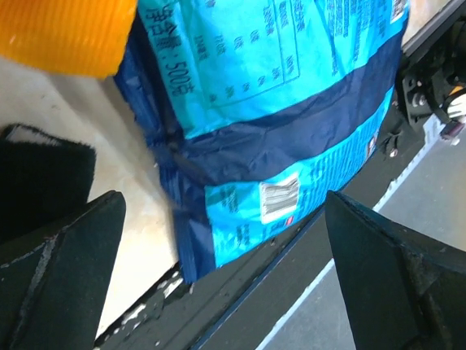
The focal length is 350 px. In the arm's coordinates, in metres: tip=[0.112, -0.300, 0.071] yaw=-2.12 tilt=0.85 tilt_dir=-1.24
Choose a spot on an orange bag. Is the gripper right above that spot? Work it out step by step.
Orange bag: pixel (41, 11)
Spot straight below the gripper: (189, 182)
Offset right in the picture ≈ -0.068 m
Offset up in the picture ≈ 0.065 m
Picture right, in the arm's axes = (cos(yaw), sin(yaw)) = (cos(-2.12), sin(-2.12)) = (-0.522, -0.853)
Picture up, in the arm's axes = (-sin(yaw), cos(yaw)) = (0.853, -0.522)
Move = offset right * picture right + offset up * picture up = -0.068 * (-0.522, -0.853) + 0.065 * (0.853, -0.522) = (0.091, 0.024) m
Goal = tip + move = (0.112, -0.300) + (0.091, 0.024) = (0.203, -0.276) m
Length of the move = sqrt(0.091^2 + 0.024^2) = 0.094 m
Lined up (within 0.02 m)? 0.094 >= 0.02, so no
